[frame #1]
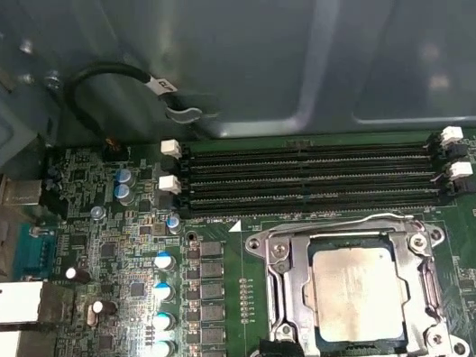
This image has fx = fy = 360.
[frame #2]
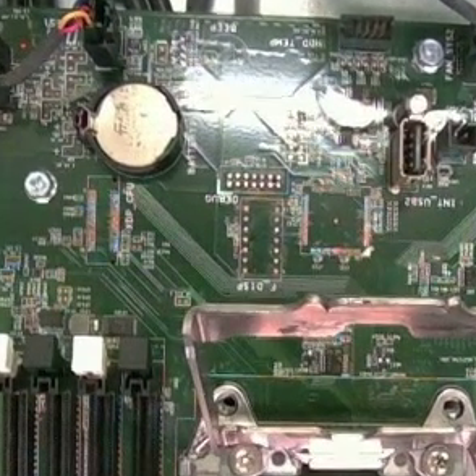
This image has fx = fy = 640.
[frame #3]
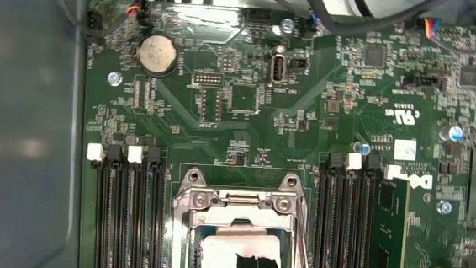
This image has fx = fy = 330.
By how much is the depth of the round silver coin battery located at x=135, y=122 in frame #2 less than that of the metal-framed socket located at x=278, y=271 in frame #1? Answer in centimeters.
2.7
